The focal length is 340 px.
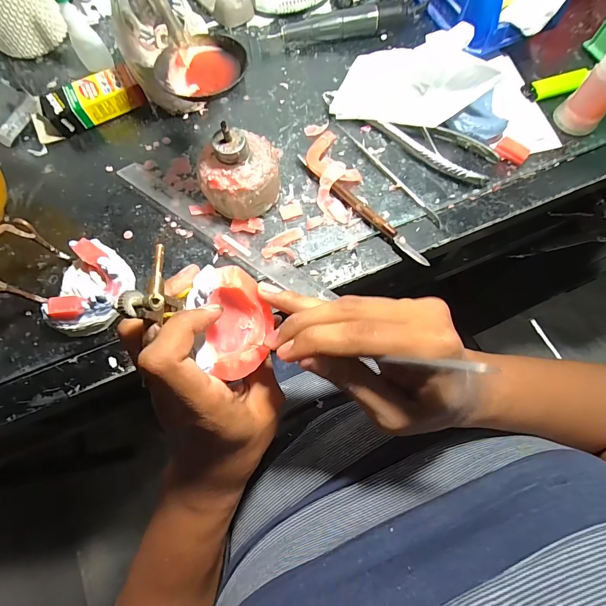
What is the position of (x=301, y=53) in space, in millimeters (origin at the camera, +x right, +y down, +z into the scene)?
(-1, -300, 408)

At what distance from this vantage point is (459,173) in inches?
13.44

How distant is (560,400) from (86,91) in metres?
0.539

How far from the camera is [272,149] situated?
12.41 inches

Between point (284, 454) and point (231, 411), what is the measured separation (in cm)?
11.7

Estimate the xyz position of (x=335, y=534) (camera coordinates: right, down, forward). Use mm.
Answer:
(22, 157, 230)

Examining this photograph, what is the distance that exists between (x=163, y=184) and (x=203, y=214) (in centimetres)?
5.8

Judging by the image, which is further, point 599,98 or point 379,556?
point 599,98

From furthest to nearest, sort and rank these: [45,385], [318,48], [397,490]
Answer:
[318,48] > [45,385] > [397,490]

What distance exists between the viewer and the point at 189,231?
338 millimetres

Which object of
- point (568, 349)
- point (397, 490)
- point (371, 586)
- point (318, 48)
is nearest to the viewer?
point (371, 586)

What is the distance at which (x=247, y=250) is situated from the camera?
0.320 metres

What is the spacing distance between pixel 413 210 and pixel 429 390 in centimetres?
21.0

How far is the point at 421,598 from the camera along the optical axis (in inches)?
6.93

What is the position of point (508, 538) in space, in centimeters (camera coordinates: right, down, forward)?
(11.2, 12.9, 18.6)

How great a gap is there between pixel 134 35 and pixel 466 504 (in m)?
0.475

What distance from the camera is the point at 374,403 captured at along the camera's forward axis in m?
0.199

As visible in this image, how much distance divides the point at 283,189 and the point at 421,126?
15.9 cm

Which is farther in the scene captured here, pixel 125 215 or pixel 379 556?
pixel 125 215

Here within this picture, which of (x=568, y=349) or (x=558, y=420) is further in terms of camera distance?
(x=568, y=349)

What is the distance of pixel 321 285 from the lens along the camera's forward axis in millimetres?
314

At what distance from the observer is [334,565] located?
0.206 meters

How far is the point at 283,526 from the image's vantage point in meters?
0.255
